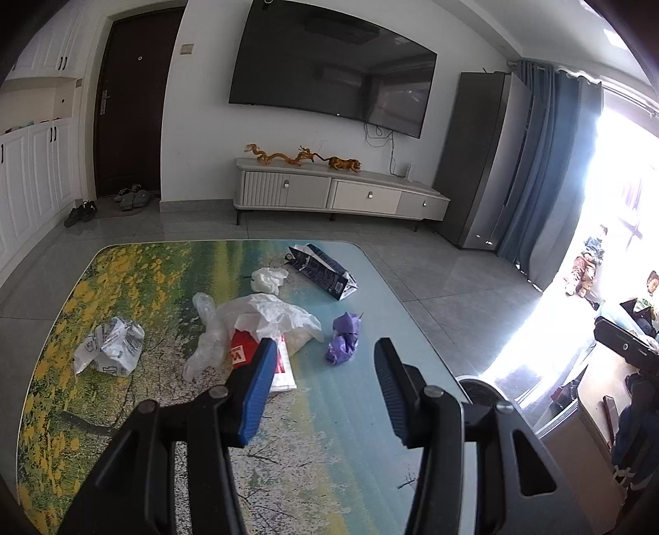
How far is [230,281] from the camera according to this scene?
0.378 meters

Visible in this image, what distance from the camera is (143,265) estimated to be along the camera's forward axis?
363mm

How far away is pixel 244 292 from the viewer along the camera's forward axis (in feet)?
1.194

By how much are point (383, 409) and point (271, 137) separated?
1782 mm

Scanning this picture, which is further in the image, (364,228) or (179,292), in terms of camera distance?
(364,228)

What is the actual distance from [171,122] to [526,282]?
3197 millimetres

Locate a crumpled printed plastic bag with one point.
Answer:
[108, 348]

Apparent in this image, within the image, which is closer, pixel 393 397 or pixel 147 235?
pixel 393 397

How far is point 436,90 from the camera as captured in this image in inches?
65.33

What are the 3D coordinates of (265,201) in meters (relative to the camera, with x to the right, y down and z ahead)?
(-0.397, -0.495, 1.562)

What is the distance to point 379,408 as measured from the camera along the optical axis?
9.69 inches

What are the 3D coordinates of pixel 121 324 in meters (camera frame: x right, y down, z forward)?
(-0.211, 0.048, 0.194)

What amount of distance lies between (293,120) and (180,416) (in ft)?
6.133

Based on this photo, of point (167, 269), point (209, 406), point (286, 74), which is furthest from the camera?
point (286, 74)

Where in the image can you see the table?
(123,411)

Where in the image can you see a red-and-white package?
(279, 361)

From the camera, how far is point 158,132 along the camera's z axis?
1633 millimetres

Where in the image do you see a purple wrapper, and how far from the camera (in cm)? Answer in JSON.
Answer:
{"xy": [344, 337], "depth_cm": 29.8}

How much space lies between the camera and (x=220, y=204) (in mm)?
1722

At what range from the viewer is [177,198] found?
5.233ft

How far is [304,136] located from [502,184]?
1.737 metres

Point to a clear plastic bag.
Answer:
(263,315)

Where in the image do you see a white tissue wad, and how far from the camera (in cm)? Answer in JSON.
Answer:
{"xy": [267, 279], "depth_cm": 35.6}
